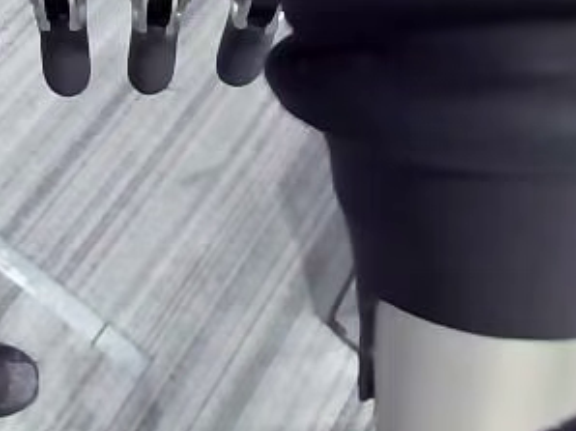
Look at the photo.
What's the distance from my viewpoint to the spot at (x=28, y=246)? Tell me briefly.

Somewhere near 52.9 cm.

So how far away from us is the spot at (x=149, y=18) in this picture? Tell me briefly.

Roughly 14.8 cm from the viewpoint.

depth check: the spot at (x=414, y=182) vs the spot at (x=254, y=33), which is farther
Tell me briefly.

The spot at (x=254, y=33), it's more distant.

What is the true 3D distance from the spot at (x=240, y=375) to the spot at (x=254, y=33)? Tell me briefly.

About 50.4 cm apart.

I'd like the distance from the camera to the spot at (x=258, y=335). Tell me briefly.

I'd say 61.5 cm.

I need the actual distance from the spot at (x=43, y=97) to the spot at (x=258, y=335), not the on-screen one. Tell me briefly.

About 33.1 cm apart.

